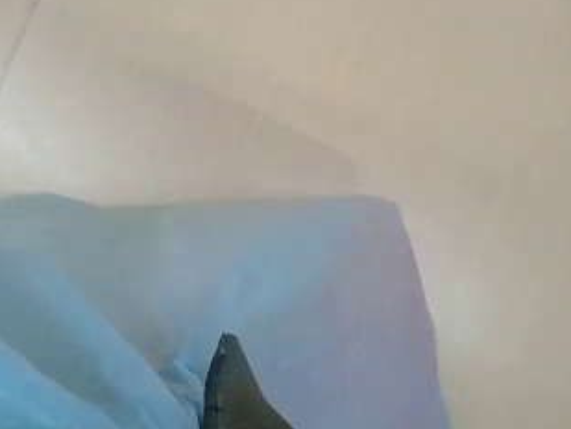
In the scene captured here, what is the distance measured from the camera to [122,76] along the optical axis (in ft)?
1.120

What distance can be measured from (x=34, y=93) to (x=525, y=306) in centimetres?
25.8

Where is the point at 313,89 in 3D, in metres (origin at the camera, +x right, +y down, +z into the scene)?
(0.013, -0.059, 0.356)

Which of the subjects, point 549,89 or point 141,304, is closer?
point 141,304

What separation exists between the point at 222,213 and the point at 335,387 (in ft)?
0.312

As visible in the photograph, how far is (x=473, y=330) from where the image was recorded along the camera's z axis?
1.189 feet

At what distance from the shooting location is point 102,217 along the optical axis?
333mm

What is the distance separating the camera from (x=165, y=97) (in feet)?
1.129

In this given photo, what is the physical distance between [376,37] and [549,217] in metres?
0.123

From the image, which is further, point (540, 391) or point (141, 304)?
point (540, 391)

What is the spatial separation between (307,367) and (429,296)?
0.074 m

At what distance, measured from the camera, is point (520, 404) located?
0.364 meters

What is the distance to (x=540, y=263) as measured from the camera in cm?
37.0

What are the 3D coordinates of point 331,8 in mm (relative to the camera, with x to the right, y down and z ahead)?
(22, -98, 359)

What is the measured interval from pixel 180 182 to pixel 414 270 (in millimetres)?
121

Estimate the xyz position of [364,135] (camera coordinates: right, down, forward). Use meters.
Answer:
(0.038, -0.037, 0.358)

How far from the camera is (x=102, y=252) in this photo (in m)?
0.322

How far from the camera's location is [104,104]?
13.36 inches

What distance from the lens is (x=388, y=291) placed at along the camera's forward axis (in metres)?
0.350

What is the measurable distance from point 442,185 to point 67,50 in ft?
0.623
